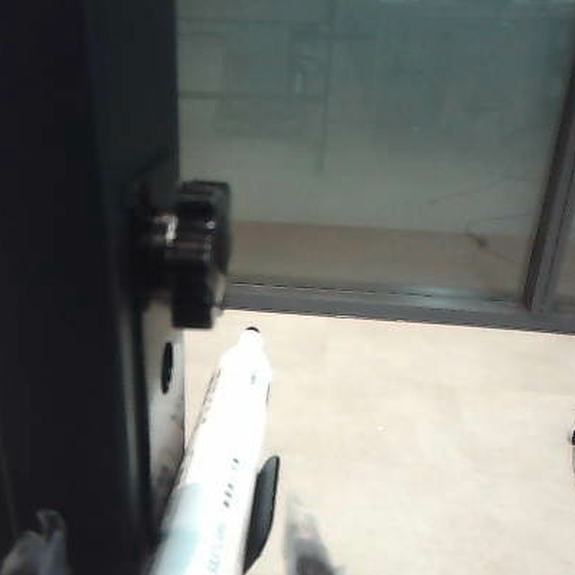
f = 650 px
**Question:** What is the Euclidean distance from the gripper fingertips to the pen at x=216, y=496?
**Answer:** The gap is 1.8 cm.

